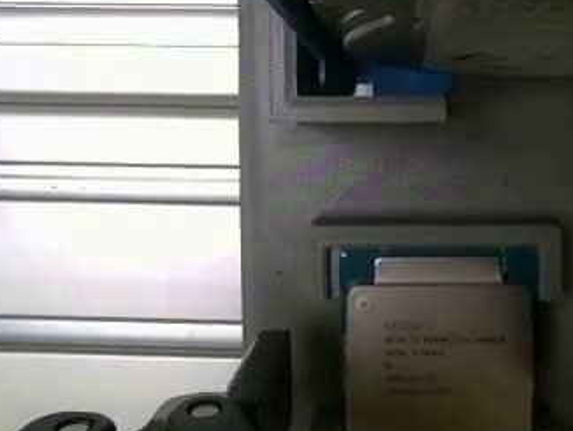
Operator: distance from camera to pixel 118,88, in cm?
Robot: 17.9 cm
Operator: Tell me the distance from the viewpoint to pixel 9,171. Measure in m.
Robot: 0.189 m
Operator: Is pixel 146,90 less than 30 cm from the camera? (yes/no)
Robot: yes
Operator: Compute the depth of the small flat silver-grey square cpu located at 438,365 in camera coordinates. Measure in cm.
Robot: 15.4 cm
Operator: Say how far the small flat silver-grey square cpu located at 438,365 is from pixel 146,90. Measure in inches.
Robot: 3.8 in
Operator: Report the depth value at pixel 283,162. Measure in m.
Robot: 0.167 m
